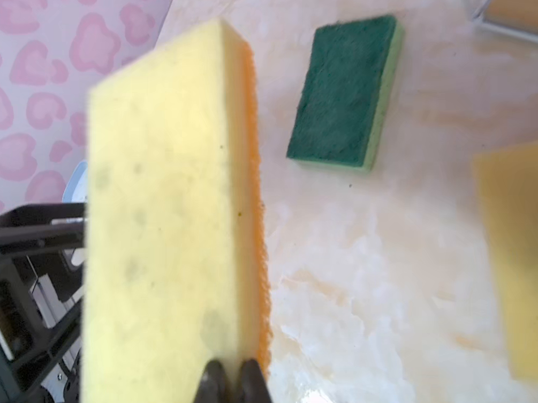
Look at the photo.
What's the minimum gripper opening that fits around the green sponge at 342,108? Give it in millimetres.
71 mm
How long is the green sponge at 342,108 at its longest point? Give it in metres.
0.115 m
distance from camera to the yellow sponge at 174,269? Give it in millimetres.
98 mm
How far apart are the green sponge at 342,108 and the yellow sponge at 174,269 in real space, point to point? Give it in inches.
8.9 in
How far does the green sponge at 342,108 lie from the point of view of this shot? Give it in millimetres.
286 mm
